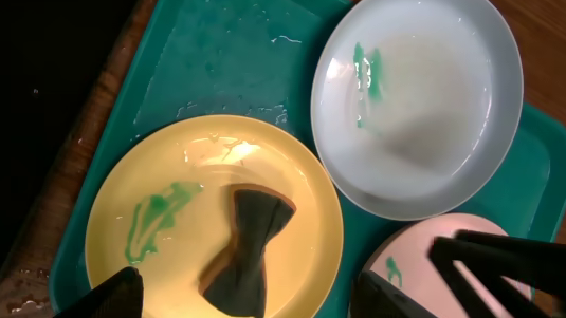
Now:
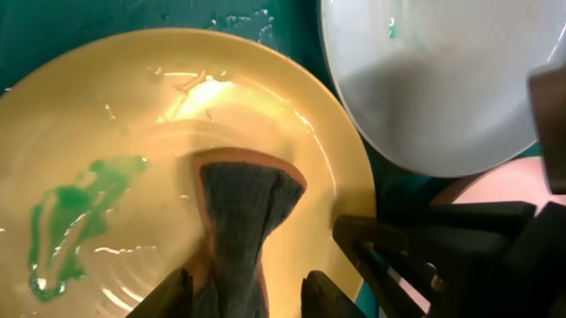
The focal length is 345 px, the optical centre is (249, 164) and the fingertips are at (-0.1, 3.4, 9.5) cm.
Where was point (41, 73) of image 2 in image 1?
[158, 132]
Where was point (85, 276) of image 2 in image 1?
[156, 252]
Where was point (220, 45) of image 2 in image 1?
[251, 124]
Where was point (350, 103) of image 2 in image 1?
[330, 165]
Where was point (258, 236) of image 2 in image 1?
[263, 236]
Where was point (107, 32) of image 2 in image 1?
[191, 112]
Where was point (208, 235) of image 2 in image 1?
[234, 236]
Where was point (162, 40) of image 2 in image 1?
[219, 120]
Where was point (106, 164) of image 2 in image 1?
[179, 185]
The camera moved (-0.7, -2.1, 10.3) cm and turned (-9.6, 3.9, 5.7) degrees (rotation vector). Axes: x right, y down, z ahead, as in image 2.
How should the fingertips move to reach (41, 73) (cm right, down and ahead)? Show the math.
Same point in image 1: (158, 132)
Lens distortion: small
With the camera's turn undone = (158, 132) rotated by (9.6, -3.9, -5.7) degrees = (124, 82)
Shift in x = 124 − 41 = 83 px
Pixels from centre = 124 − 249 = -125 px
Depth = (focal length × move right − pixels from centre × move ahead) ÷ shift = (345 × (-0.7) − (-125) × 10.3) ÷ 83 = (-241.5 − (-1287.5)) ÷ 83 = 1046 ÷ 83 = 12.6 cm
Right of the camera = (x − centre x) × depth ÷ focal length = (41 − 249) × 12.6 ÷ 345 = -7.6 cm
Down from the camera = (y − centre y) × depth ÷ focal length = (73 − 164) × 12.6 ÷ 345 = -3.3 cm
From the fingertips = (right, down, depth) − fingertips = (-7.6, -3.3, 12.6) − (-0.1, 3.4, 9.5) = (-7.5, -6.7, 3.1) cm
Between the fingers? no
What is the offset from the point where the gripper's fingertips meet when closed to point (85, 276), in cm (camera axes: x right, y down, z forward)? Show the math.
Same point in image 1: (156, 252)
Lens distortion: small
With the camera's turn undone = (156, 252) rotated by (9.6, -3.9, -5.7) degrees = (140, 203)
Shift in y = 203 − 276 = -73 px
Pixels from centre = 203 − 164 = 39 px
Depth = (focal length × move down − pixels from centre × move ahead) ÷ shift = (345 × (-2.1) − 39 × 10.3) ÷ (-73) = (-724.5 − 401.7) ÷ (-73) = -1126.2 ÷ (-73) = 15.4 cm
Right of the camera = (x − centre x) × depth ÷ focal length = (85 − 249) × 15.4 ÷ 345 = -7.3 cm
Down from the camera = (y − centre y) × depth ÷ focal length = (276 − 164) × 15.4 ÷ 345 = 5.0 cm
From the fingertips = (right, down, depth) − fingertips = (-7.3, 5.0, 15.4) − (-0.1, 3.4, 9.5) = (-7.2, 1.6, 5.9) cm
Between the fingers? no
